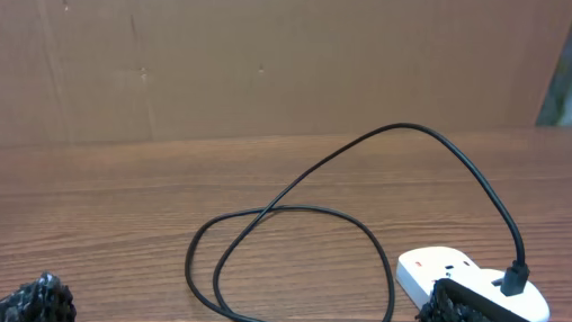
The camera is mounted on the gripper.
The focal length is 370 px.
the charger at <514, 279> distance from viewpoint (centimetres) ... 25.5
point <179, 172> depth value (centimetres) ... 52.4
point <394, 24> z-depth (centimetres) ... 58.3
point <426, 238> depth (centimetres) ... 40.5
farther object (point <535, 142> | point <566, 173>) ... point <535, 142>
